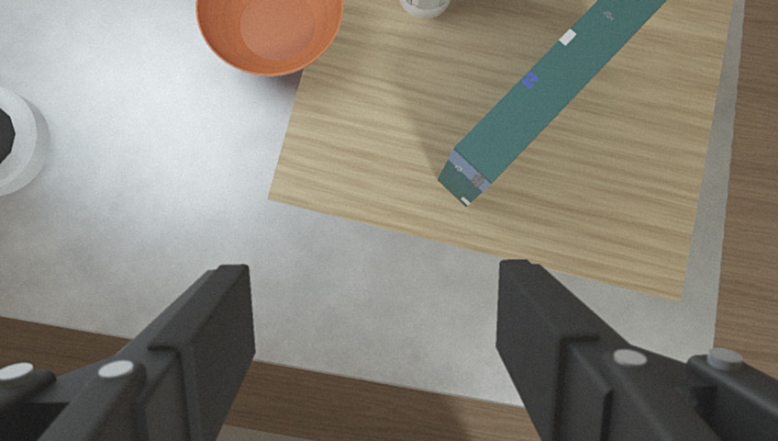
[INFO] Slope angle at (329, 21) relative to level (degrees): 48
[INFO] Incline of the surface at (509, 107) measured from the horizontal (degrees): 0
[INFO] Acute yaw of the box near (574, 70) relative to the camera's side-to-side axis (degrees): 46
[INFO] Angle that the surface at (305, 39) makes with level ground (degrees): 2
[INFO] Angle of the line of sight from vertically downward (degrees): 7
